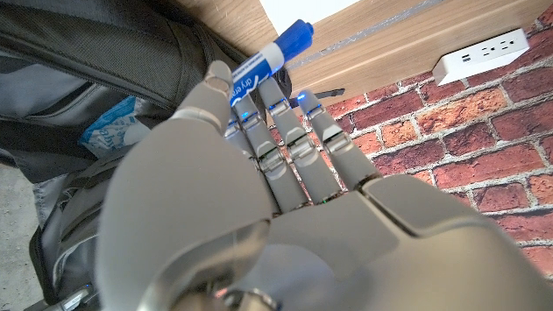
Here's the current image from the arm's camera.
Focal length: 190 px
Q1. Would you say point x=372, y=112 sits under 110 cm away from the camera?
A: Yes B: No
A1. A

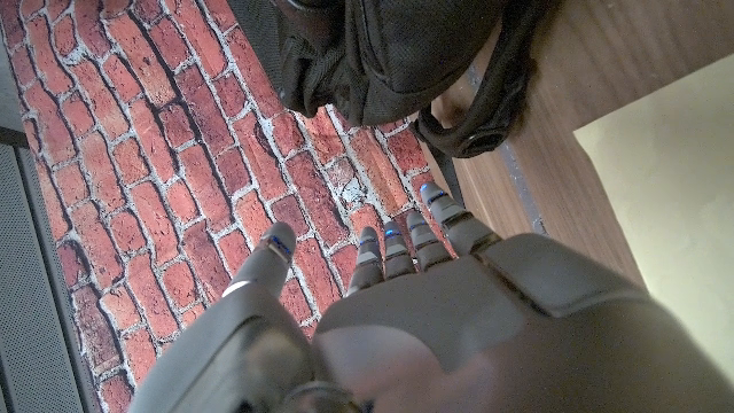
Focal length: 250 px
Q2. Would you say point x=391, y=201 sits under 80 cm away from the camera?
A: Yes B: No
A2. A

